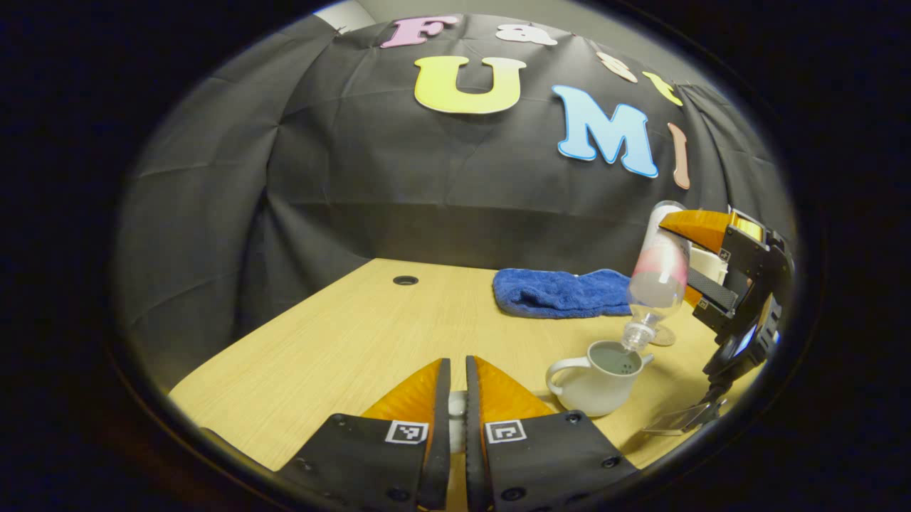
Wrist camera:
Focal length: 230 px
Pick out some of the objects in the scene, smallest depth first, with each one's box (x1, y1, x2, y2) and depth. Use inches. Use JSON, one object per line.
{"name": "white ceramic pitcher", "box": [546, 341, 653, 417], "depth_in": 5.4}
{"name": "blue towel", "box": [493, 269, 631, 319], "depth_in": 15.7}

